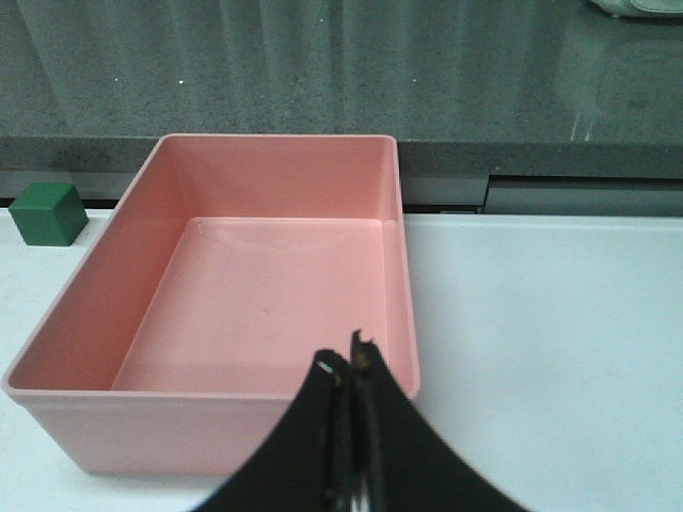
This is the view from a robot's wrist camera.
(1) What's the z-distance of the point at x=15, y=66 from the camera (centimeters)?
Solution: 71.5 centimeters
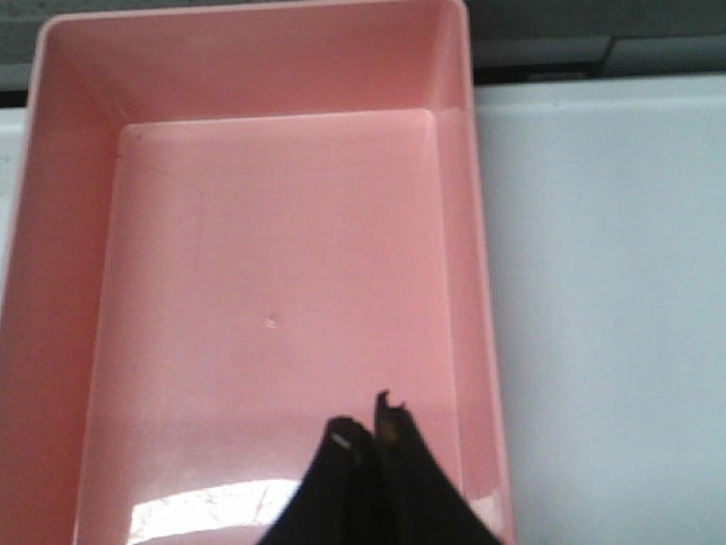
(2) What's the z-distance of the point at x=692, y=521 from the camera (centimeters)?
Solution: 39.1 centimeters
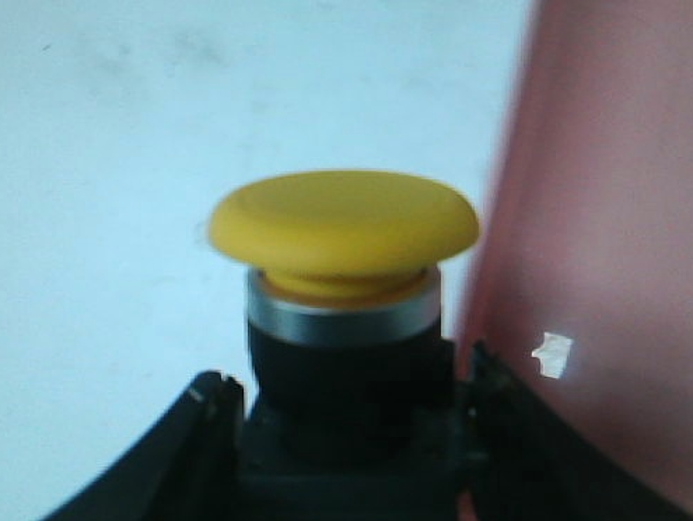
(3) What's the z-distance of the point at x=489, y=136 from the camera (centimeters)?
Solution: 33.8 centimeters
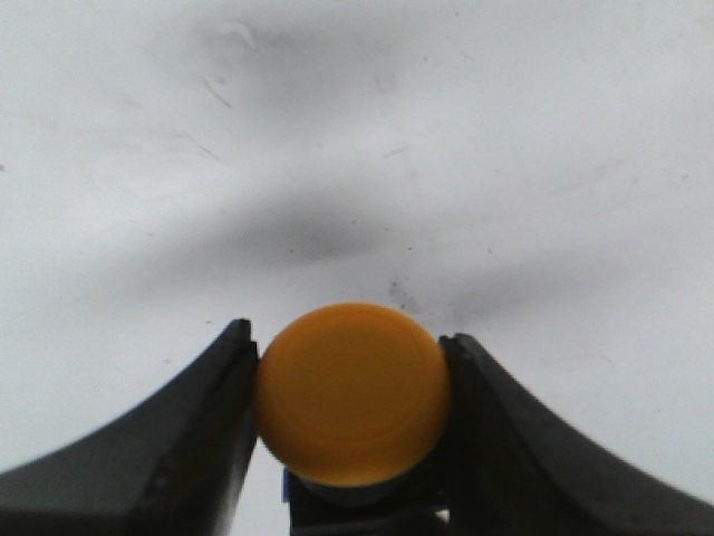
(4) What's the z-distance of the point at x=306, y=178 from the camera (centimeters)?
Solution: 19.8 centimeters
